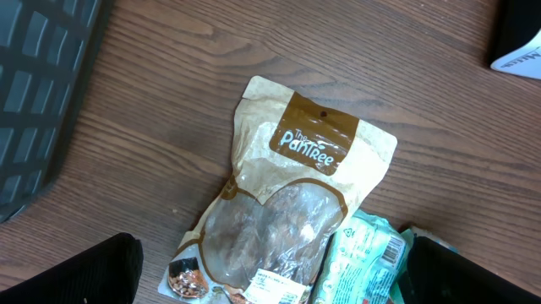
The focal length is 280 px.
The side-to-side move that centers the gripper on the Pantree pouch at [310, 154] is 3.6 cm right.
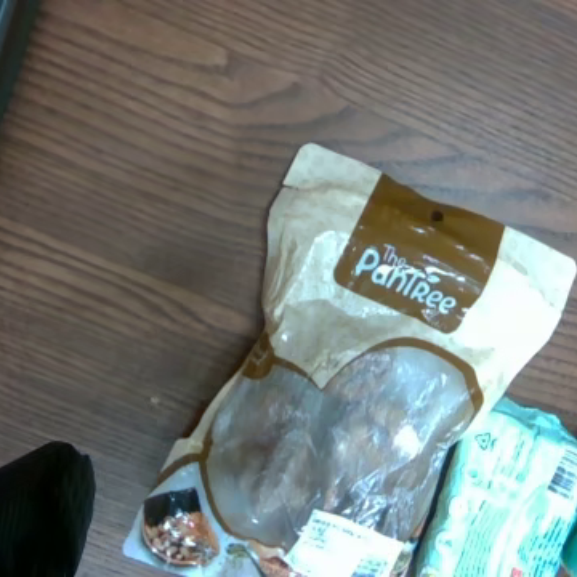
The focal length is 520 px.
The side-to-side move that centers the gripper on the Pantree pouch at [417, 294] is 3.9 cm right.
